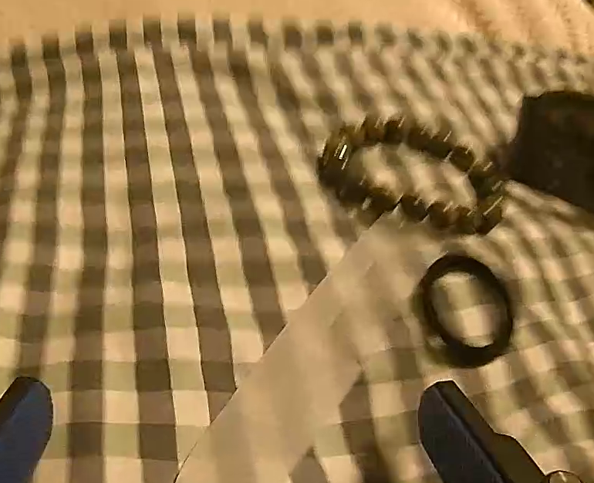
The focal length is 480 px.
Query: I want to know how far point [42, 28] is from the camera. Tell me briefly.
Result: Somewhere near 8.5 in.
Query: In this photo, does point [588, 226] lie less than 5 in from the point the shot was taken from?
Result: Nope.
Query: Need the closer of point [458, 42] and point [241, 359] to the camera. Tell me briefly.
Result: Point [241, 359], by the look of it.
